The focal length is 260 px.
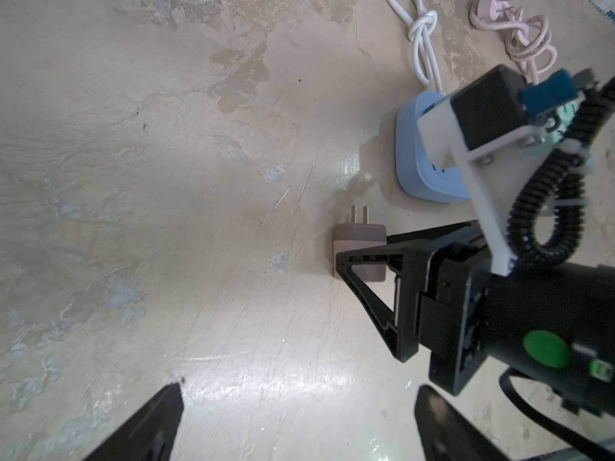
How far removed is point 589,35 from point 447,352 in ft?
2.352

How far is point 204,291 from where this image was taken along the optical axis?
187 mm

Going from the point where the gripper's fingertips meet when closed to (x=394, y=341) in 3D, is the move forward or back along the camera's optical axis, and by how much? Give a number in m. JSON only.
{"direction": "forward", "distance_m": 0.065}

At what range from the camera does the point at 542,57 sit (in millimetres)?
372

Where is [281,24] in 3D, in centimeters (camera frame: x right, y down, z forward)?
(-2.4, -17.7, 23.1)

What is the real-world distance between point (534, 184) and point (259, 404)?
21.1 centimetres

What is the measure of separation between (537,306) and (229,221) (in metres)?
0.185

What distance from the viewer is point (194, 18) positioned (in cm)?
19.9

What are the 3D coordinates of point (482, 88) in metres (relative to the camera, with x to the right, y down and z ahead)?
(0.084, -0.064, 0.125)

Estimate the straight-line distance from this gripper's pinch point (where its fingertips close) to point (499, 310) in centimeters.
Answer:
10.4

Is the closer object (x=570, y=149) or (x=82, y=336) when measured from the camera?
(x=570, y=149)

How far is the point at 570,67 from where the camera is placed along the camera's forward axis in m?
0.454

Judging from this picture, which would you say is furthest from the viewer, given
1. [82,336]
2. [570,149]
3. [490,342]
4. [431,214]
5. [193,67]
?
[431,214]

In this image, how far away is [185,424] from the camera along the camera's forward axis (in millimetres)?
175

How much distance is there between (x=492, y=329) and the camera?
0.132 metres

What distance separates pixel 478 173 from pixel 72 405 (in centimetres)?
26.1

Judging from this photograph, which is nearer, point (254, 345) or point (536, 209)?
point (536, 209)

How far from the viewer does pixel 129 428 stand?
0.222ft

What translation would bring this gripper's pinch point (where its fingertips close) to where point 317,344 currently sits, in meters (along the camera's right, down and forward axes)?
(0.011, 0.041, 0.123)

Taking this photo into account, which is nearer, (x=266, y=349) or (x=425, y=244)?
(x=425, y=244)

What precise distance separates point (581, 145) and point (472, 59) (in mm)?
310

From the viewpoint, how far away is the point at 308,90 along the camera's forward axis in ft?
0.774

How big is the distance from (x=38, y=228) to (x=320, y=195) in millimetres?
195

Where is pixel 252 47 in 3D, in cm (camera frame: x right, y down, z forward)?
(-4.8, -14.8, 21.7)

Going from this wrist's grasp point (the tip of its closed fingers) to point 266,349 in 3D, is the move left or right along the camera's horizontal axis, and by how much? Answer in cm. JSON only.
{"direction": "left", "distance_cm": 2.8}

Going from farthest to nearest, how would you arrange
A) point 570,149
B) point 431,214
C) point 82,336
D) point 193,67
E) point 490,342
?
point 431,214 > point 193,67 > point 82,336 > point 490,342 > point 570,149

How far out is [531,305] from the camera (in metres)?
0.122
